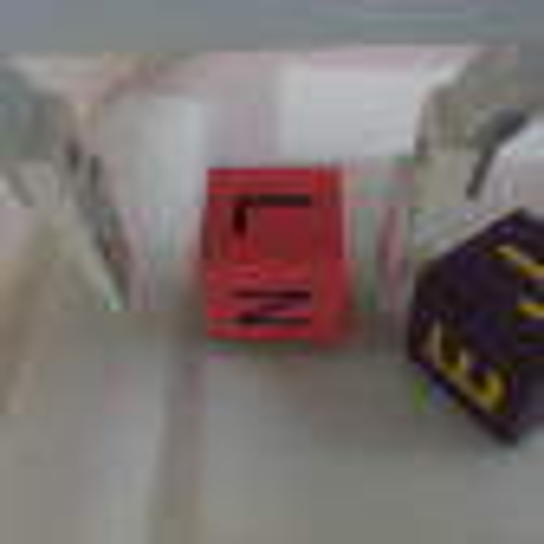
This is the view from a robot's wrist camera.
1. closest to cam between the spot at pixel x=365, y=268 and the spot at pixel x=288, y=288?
The spot at pixel x=288, y=288 sits closer.
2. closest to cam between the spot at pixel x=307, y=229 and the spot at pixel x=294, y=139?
The spot at pixel x=307, y=229 sits closer.
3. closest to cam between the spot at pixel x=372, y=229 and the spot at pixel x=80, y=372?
The spot at pixel x=80, y=372 sits closer.
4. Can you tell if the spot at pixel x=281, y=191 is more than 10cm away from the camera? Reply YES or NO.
YES
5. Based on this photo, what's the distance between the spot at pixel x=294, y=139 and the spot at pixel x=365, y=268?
Somewhere around 6.0cm.
